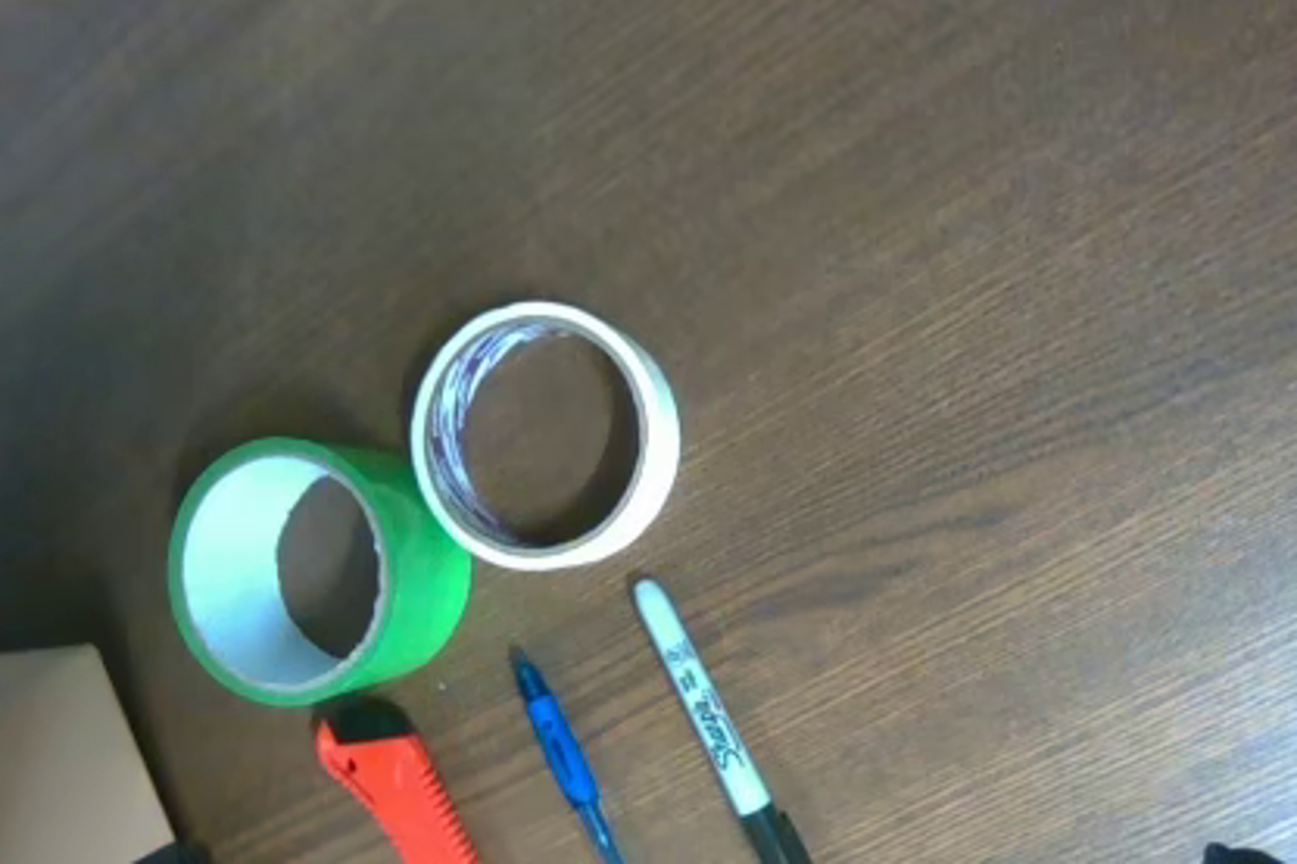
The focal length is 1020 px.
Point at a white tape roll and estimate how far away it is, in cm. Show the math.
Pixel: (528, 322)
Endpoints: (413, 436), (678, 436)
Span in the image = 678 - 413 = 265 px
Physical span: about 9.3 cm
Depth = focal length * physical span / span in the image = 1020 * 9.3 / 265 = 35.8 cm
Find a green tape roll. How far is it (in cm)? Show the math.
Pixel: (250, 647)
Endpoints: (169, 570), (469, 570)
Span in the image = 469 - 169 = 300 px
Physical span: about 9.9 cm
Depth = focal length * physical span / span in the image = 1020 * 9.9 / 300 = 33.7 cm
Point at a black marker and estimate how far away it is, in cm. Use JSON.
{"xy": [771, 834], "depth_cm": 34.1}
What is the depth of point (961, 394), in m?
0.332
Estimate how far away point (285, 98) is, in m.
0.389
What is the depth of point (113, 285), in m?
0.408
